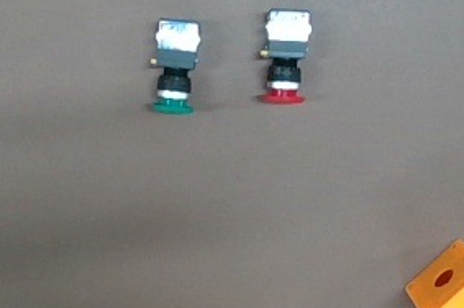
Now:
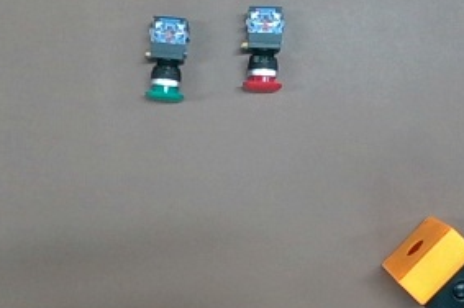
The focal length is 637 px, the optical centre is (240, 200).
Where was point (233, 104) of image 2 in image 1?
[249, 114]
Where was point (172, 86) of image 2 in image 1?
[181, 98]
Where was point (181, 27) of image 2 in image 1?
[191, 30]
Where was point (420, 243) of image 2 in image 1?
[449, 273]
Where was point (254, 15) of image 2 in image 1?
[276, 19]
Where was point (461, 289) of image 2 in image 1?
out of view
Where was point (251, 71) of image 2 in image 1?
[271, 82]
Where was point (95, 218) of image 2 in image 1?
[96, 237]
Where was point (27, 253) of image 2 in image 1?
[21, 272]
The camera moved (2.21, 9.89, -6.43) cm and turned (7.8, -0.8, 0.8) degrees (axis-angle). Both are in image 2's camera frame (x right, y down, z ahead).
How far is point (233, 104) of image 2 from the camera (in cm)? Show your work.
In image 1: (249, 114)
Lens distortion: small
Corrected for the turn = (249, 114) rotated by (-7.8, 0.8, -0.8) degrees = (257, 201)
Shift in y = 201 - 104 = 97 px
Pixels from centre = 201 - 200 = 1 px
Depth = (focal length * move down - pixels from centre * move ahead) / shift = (637 * 9.89 - 1 * (-6.43)) / 97 = (6299.93 - (-6.43)) / 97 = 6306.36 / 97 = 65.0 cm
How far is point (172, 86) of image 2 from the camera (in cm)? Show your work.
In image 1: (181, 98)
Lens distortion: small
Corrected for the turn = (181, 98) rotated by (-7.8, 0.8, -0.8) degrees = (190, 186)
Shift in y = 186 - 86 = 100 px
Pixels from centre = 186 - 200 = -14 px
Depth = (focal length * move down - pixels from centre * move ahead) / shift = (637 * 9.89 - (-14) * (-6.43)) / 100 = (6299.93 - 90.02) / 100 = 6209.91 / 100 = 62.1 cm
